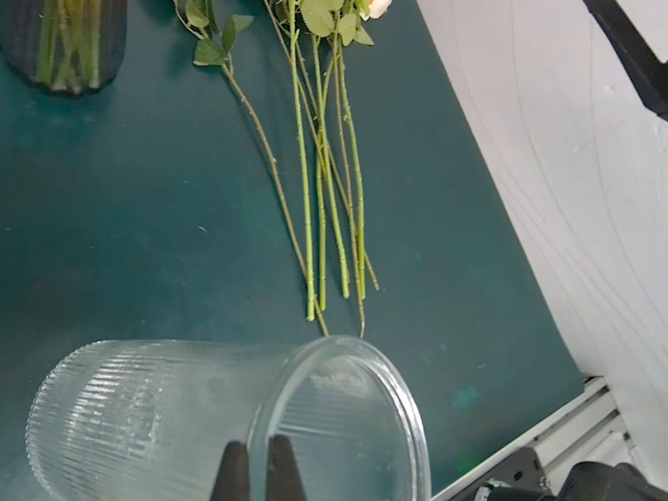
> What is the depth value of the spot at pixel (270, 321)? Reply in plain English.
The camera is 15.5 inches from the spot at pixel (270, 321).
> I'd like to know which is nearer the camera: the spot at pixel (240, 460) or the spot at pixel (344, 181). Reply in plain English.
The spot at pixel (240, 460), by the look of it.
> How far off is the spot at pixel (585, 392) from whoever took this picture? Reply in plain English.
The spot at pixel (585, 392) sits about 25.5 inches away.
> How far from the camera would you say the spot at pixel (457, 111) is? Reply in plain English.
Around 27.2 inches.
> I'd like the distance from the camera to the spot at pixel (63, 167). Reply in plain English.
Roughly 12.4 inches.
